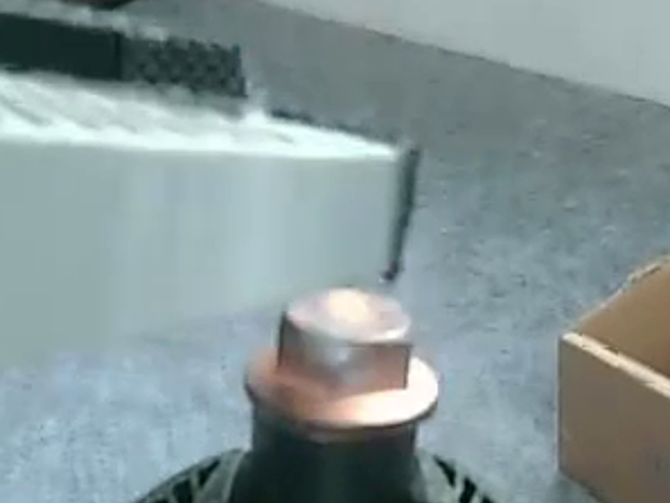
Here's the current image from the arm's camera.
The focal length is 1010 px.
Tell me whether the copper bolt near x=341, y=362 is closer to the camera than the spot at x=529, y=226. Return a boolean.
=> True
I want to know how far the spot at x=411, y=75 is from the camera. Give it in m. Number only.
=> 0.588
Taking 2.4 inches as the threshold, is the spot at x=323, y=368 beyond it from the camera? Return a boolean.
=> True
